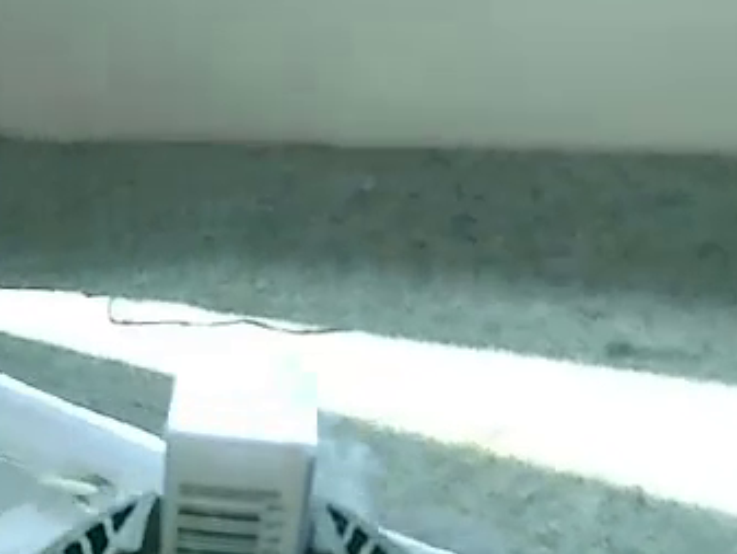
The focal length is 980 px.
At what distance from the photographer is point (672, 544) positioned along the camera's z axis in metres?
0.326

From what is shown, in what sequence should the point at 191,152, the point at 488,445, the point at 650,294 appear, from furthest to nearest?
the point at 191,152 → the point at 650,294 → the point at 488,445

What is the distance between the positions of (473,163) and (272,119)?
126 millimetres

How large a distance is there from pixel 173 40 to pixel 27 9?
104 millimetres

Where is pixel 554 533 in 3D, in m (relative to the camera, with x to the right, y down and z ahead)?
(0.063, 0.087, 0.337)

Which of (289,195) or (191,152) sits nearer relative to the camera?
(289,195)

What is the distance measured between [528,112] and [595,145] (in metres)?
0.037

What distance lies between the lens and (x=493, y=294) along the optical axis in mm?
442

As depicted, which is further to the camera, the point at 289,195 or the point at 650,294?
the point at 289,195

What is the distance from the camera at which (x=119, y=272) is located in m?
0.522

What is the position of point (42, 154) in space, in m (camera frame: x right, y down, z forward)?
(-0.218, -0.083, 0.650)

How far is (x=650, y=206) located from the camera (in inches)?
18.26

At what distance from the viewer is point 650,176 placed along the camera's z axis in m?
0.482

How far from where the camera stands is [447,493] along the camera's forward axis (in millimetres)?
360

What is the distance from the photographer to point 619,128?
49.6 centimetres

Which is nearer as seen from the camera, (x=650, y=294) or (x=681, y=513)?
(x=681, y=513)

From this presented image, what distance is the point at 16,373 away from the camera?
1.553ft

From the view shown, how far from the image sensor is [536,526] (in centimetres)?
34.1

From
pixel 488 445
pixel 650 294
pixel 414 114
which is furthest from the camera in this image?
pixel 414 114

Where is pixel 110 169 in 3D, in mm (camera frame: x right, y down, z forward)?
(-162, -68, 612)

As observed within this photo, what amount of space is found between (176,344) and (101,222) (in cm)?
13.8

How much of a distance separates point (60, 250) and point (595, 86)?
0.985 ft

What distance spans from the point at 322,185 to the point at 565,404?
0.213 meters
